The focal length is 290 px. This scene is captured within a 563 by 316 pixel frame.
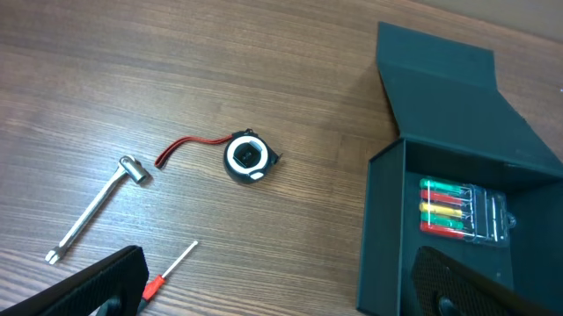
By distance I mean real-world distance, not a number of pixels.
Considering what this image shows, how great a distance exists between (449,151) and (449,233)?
108 millimetres

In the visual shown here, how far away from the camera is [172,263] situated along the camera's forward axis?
0.304 metres

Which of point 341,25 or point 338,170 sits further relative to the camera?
point 341,25

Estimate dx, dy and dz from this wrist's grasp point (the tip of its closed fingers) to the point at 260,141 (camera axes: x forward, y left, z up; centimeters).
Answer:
(22.9, 2.3, 5.3)

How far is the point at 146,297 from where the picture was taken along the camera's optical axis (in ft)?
0.920

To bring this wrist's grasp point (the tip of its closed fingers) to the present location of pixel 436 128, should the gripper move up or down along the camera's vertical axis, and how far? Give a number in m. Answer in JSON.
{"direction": "up", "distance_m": 0.068}

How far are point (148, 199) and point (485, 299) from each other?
0.326m

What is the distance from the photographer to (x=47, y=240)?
296 millimetres

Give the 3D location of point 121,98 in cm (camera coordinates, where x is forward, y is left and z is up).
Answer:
(35.7, 20.2, 7.6)

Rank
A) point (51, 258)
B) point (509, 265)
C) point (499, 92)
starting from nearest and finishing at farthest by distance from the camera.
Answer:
point (51, 258) < point (509, 265) < point (499, 92)

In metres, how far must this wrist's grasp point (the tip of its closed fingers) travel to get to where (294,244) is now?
0.242

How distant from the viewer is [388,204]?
29.5 cm

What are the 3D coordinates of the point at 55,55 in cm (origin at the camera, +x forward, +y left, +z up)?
(36.5, 29.2, 13.4)

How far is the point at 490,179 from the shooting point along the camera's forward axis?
13.57 inches

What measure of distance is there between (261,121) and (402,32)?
282mm

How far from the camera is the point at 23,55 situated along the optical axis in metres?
0.359

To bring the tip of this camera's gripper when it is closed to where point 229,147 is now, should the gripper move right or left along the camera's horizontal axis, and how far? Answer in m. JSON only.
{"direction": "left", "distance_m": 0.058}

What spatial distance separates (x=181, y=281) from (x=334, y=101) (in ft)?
0.960

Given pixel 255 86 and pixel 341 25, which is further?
pixel 341 25

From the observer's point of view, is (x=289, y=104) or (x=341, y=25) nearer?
(x=289, y=104)

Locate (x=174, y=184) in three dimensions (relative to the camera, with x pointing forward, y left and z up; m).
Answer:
(0.331, 0.125, -0.030)

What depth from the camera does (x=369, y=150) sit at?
0.379 meters

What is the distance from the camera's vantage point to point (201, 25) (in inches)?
16.12

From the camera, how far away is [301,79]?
40.2 centimetres

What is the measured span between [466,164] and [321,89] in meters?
0.203

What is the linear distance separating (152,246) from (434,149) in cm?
32.1

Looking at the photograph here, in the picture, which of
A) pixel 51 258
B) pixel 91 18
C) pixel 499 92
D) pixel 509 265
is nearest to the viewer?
pixel 51 258
